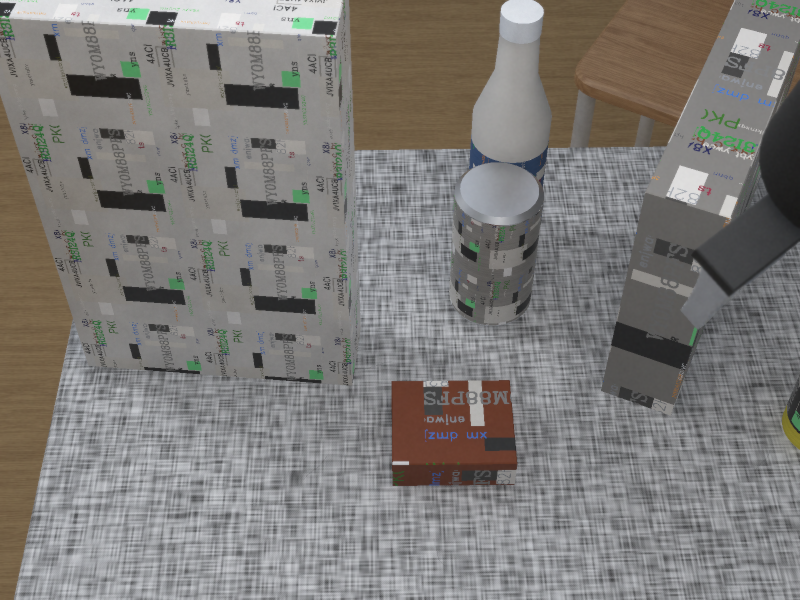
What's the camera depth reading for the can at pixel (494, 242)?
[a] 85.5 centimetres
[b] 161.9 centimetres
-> a
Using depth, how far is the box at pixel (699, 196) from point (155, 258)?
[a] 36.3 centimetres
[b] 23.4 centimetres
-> a
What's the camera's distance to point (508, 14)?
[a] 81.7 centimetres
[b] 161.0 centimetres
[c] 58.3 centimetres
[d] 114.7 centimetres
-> a
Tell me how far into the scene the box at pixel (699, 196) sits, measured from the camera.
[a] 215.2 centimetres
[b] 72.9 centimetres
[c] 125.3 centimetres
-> b
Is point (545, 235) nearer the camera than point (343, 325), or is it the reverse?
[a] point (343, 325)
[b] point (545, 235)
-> a
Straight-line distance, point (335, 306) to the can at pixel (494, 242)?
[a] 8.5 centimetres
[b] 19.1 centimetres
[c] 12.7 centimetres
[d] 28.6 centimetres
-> c
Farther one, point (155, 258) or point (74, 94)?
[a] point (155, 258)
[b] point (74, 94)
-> a
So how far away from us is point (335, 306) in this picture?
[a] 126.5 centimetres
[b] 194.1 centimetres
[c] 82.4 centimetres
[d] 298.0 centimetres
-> c
